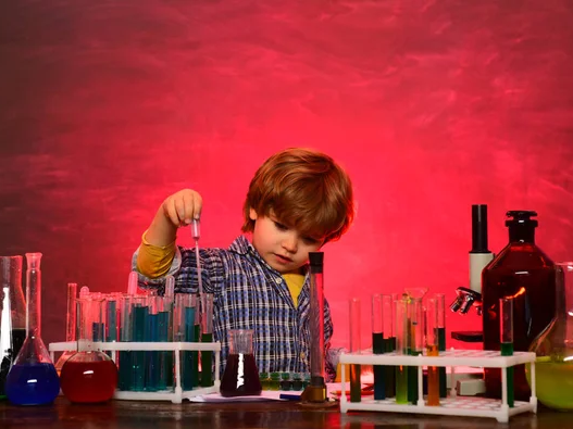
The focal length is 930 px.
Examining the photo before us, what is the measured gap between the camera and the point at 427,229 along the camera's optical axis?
300cm

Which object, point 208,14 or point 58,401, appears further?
point 208,14

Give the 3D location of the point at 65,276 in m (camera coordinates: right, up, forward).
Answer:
(-0.70, -0.20, 2.96)

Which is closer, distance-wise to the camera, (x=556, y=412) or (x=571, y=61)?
(x=556, y=412)

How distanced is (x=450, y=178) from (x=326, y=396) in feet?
5.65

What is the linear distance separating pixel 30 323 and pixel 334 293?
5.56 feet

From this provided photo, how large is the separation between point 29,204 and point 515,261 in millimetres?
1948

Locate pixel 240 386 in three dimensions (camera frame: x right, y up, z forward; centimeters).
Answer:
(-7, -27, 144)

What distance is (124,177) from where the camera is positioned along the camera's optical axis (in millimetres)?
3003

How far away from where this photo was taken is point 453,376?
4.49 ft

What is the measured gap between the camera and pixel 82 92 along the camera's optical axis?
9.84ft

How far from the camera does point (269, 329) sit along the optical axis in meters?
2.14

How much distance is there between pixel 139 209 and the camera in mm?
3005

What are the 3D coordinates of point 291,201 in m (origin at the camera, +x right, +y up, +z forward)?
(0.01, 0.03, 2.04)

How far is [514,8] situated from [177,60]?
1102mm

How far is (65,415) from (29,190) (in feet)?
5.89

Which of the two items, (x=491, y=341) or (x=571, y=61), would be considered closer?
(x=491, y=341)

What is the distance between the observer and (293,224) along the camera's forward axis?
2.04 meters

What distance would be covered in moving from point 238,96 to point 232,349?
1.67 metres

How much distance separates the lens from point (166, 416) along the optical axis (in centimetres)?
127

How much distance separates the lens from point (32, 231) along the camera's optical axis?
117 inches
